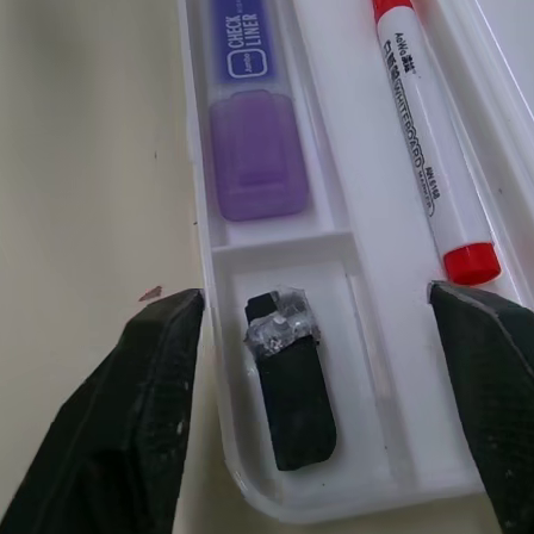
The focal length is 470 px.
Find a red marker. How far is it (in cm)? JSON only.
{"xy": [424, 131], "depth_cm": 13.9}
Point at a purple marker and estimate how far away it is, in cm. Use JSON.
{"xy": [252, 107], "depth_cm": 14.1}
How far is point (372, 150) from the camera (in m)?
0.149
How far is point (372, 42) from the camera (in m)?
0.166
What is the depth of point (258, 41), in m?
0.148
